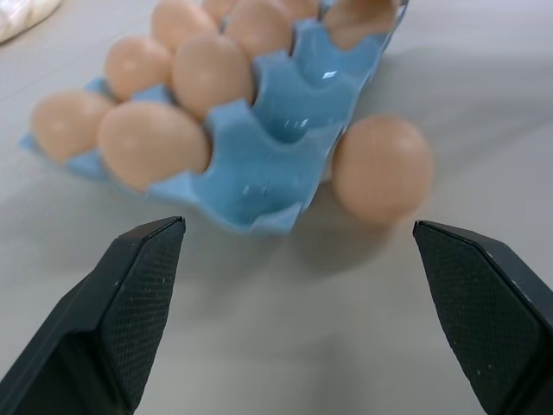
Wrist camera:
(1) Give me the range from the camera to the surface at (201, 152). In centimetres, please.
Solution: 14.7 cm
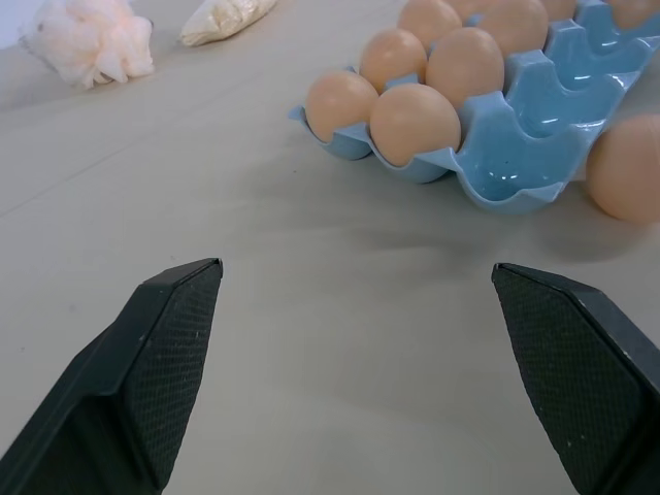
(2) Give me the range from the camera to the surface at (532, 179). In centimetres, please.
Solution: 18.6 cm
